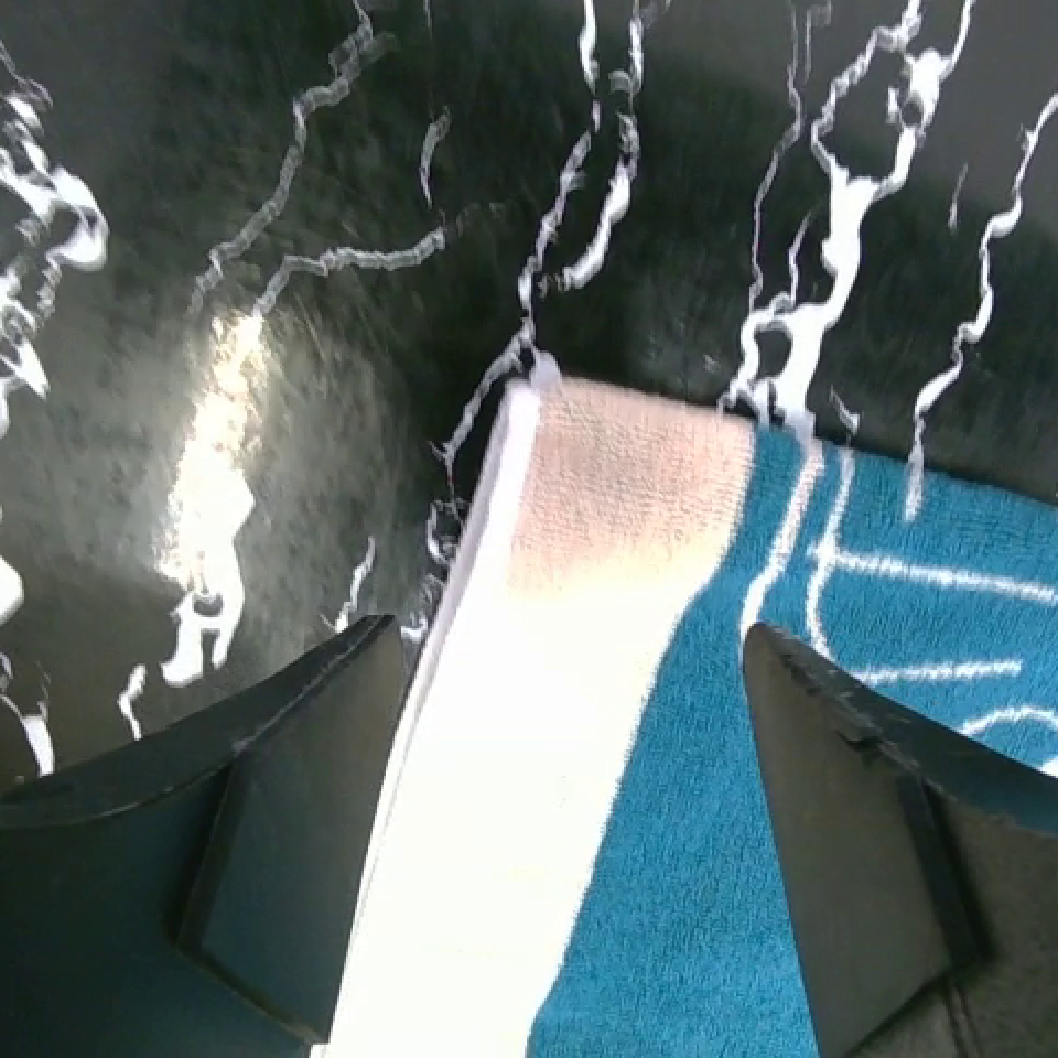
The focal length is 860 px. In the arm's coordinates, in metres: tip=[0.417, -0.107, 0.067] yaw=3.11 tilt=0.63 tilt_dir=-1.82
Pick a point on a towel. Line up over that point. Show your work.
Towel: at (571, 891)
Where the gripper would land: (540, 565)
Error right in the picture ≈ 0.008 m
Error up in the picture ≈ -0.088 m
Picture right, in the arm's axes = (cos(yaw), sin(yaw)) = (cos(3.11), sin(3.11)) = (-1.000, 0.032)
Picture up, in the arm's axes = (-sin(yaw), cos(yaw)) = (-0.032, -1.000)
Move = error right × picture right + error up × picture up = 0.008 × (-1.000, 0.032) + (-0.088) × (-0.032, -1.000) = (-0.005, 0.088) m
New position = tip + move = (0.417, -0.107) + (-0.005, 0.088) = (0.412, -0.019) m
Distance to move = √((-0.005)² + 0.088²) = 0.088 m
Lined up before moving (within 0.02 m)? 0.088 ≥ 0.02, so no
